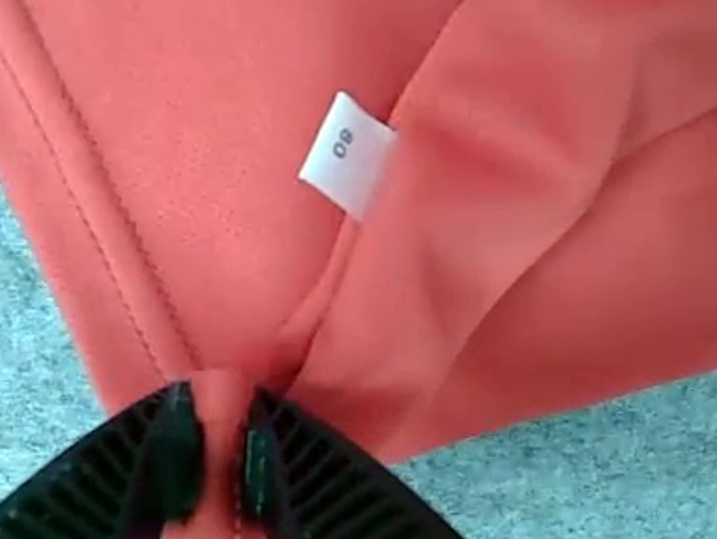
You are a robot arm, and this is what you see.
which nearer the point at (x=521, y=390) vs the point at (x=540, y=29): the point at (x=540, y=29)
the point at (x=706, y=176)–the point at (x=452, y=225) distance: 48 mm
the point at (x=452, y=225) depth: 150 mm
